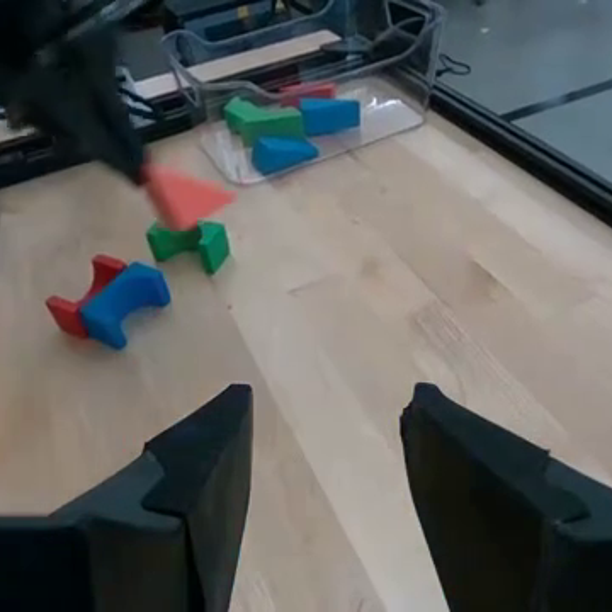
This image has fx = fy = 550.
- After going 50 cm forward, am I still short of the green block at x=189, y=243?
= no
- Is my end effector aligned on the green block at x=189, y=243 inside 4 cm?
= no
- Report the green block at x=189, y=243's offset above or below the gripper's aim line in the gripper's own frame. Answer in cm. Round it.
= down: 6
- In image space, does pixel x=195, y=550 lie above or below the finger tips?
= below
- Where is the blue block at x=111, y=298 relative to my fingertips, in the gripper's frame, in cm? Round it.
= left: 14; down: 8; forward: 28
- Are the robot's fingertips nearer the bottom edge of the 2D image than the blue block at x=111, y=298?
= yes
